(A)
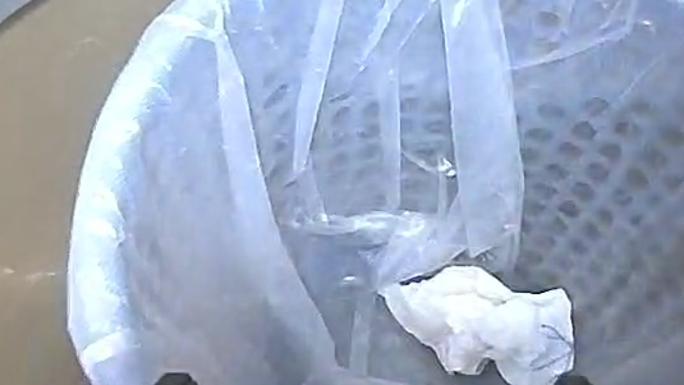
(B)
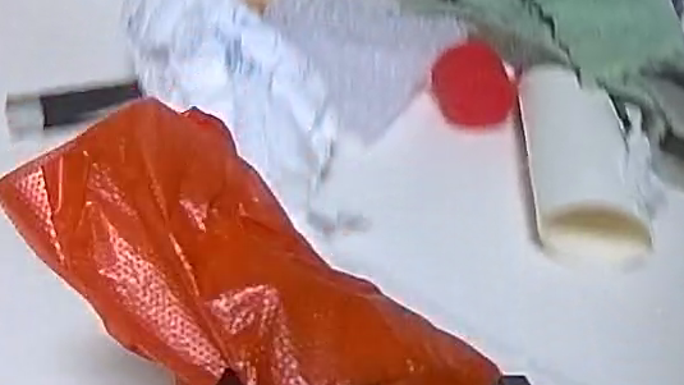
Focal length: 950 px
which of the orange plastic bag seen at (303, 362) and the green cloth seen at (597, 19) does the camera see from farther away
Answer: green cloth
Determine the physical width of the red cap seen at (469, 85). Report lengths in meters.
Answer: 0.038
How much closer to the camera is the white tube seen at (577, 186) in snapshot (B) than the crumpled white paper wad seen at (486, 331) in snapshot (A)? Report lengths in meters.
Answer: 0.092
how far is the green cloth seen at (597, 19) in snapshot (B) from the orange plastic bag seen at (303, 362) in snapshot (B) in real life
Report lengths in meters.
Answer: 0.342
